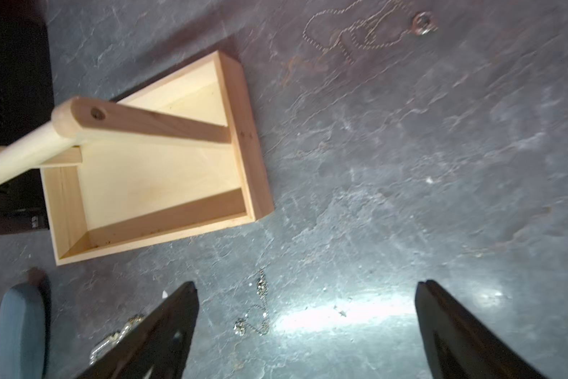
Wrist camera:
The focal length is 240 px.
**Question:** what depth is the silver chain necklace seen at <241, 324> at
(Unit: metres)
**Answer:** about 0.265 meters

